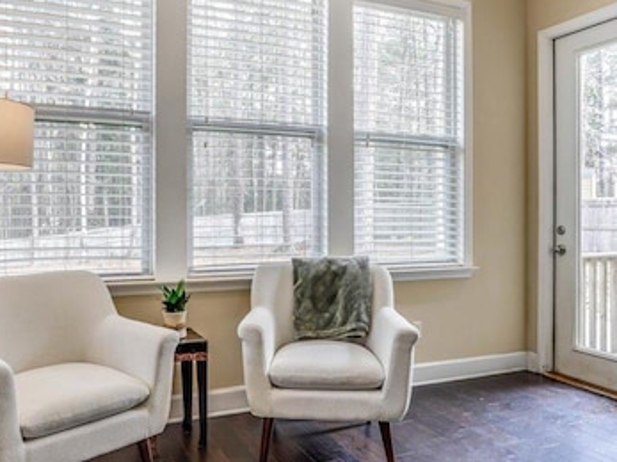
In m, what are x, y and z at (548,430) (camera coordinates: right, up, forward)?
(1.18, -0.99, 2.88)

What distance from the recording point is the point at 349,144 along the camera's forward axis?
3.28 m

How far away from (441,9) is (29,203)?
9.09ft

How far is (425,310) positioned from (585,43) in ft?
6.46

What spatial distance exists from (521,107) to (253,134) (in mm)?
2013

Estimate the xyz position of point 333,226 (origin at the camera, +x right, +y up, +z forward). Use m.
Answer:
(0.14, 0.03, 3.24)

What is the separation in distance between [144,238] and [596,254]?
9.01 ft

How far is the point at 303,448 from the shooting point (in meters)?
2.58

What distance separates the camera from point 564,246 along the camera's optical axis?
376 cm

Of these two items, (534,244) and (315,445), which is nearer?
(315,445)

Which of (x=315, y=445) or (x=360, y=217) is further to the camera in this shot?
(x=360, y=217)

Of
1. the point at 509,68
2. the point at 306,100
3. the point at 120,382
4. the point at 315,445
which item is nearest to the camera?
the point at 120,382

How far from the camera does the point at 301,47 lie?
3132 millimetres

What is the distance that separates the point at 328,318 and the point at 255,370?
589 mm

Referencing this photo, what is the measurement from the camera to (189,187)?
286cm

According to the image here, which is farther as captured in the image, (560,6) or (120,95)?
(560,6)

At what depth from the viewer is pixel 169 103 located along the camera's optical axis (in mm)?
2771

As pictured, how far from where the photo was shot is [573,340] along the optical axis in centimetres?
374

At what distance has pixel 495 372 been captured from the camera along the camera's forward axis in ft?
12.6

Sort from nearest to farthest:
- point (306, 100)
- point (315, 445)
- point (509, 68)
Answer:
1. point (315, 445)
2. point (306, 100)
3. point (509, 68)

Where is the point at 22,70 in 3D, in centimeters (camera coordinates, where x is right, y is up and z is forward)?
(-137, 77, 246)

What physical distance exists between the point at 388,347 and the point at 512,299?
6.06ft

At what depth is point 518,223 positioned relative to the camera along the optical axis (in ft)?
12.9
